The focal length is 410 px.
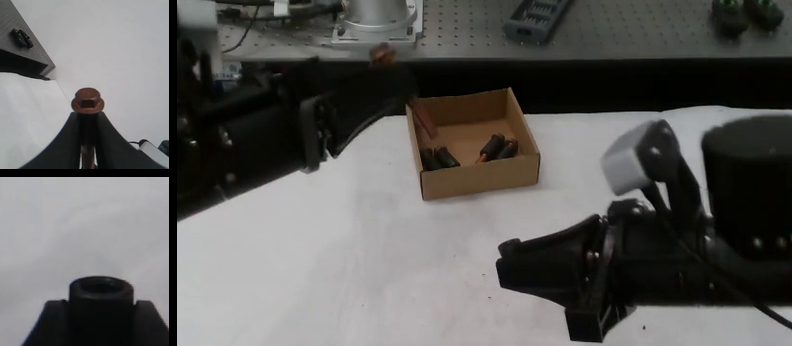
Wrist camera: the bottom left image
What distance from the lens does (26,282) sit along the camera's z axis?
39.3 centimetres

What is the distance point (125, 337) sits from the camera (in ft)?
0.368

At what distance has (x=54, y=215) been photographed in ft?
1.440

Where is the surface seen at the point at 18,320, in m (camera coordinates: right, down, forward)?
(-0.058, 0.051, 0.370)

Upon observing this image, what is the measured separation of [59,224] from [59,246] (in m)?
0.032

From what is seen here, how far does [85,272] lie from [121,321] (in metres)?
0.263

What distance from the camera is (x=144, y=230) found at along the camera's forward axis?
37.8cm

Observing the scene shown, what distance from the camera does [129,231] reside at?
0.385 metres

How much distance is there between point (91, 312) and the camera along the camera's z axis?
4.33 inches

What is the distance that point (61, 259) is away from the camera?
1.297ft

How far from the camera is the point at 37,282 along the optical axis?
0.389 m

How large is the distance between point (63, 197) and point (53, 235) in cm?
5.5

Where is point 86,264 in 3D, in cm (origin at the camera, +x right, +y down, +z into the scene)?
(0.2, 0.3, 37.9)

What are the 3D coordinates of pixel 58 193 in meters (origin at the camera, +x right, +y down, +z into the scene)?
(-0.030, -0.077, 0.460)

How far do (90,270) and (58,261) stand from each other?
0.039m

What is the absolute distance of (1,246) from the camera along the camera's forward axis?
0.440m
